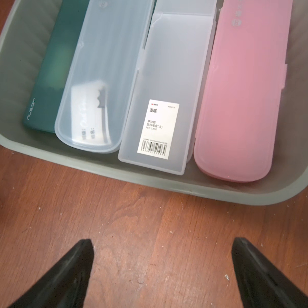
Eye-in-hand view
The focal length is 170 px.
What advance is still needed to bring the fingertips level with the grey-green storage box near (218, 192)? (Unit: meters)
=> 0.058 m.
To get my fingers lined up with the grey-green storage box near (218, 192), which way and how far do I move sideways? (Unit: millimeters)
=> Right 46 mm.
